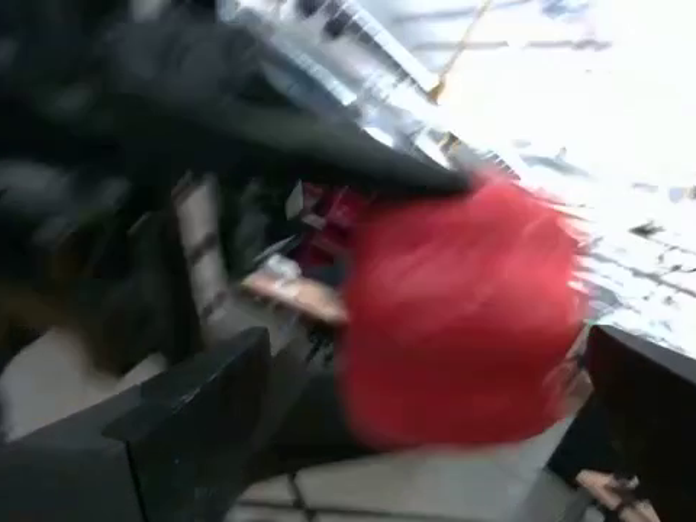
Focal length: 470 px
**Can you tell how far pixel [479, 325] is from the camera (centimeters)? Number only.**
9.3

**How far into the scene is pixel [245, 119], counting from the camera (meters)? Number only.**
0.099

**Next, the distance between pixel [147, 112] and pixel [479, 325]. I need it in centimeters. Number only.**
8.1

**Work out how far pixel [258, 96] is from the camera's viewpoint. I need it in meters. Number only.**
0.124

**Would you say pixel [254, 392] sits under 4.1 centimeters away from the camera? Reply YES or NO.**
NO

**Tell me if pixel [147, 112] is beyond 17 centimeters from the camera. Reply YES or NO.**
NO

